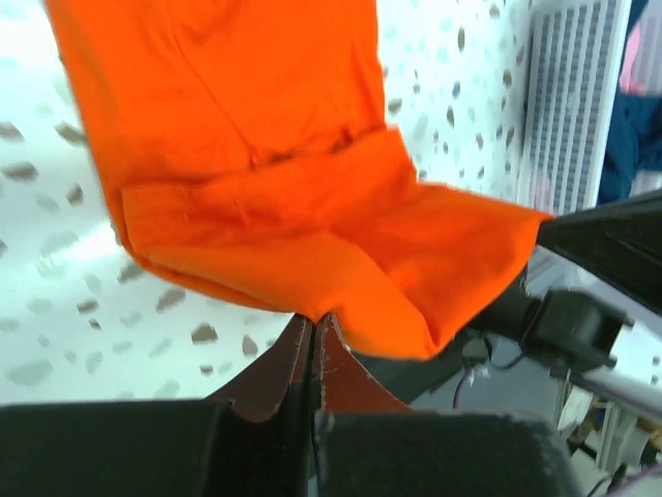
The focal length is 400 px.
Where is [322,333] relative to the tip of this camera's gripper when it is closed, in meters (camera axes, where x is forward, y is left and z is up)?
(-0.033, -0.004, 0.001)

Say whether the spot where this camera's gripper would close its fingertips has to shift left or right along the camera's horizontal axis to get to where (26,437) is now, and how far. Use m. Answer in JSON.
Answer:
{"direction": "left", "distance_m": 0.016}

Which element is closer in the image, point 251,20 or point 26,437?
point 26,437

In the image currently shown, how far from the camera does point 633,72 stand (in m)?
0.540

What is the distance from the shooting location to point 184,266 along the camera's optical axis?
0.216m

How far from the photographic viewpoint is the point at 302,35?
0.875 feet

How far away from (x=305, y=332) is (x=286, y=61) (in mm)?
212

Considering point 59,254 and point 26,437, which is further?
point 59,254

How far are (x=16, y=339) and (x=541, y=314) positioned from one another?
452 mm

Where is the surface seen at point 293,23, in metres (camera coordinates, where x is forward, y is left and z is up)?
(0.261, 0.029, 0.149)

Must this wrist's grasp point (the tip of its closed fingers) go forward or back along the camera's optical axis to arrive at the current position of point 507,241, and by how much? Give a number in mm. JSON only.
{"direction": "forward", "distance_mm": 89}

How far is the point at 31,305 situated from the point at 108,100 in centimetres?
11.7

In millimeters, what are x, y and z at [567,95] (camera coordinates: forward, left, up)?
(428, -246, 167)

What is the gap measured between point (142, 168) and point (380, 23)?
0.713ft

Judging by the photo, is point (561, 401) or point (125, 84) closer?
point (125, 84)

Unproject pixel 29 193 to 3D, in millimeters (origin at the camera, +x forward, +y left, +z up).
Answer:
(202, 156, 30)

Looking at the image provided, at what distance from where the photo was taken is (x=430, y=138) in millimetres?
391

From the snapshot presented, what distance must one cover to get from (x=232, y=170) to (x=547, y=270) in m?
0.560

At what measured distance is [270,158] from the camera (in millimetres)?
272

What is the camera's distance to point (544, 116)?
1.506 feet

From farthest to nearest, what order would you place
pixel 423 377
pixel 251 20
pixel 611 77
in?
pixel 423 377, pixel 611 77, pixel 251 20

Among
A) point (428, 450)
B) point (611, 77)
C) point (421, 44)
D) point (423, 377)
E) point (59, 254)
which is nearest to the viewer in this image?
point (428, 450)

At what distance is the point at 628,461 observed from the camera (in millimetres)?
1166

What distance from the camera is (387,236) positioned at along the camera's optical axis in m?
0.284

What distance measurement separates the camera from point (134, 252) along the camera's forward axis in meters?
0.234

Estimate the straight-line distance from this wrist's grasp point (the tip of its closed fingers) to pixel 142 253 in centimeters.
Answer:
13.5

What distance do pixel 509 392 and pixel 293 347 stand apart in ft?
2.167
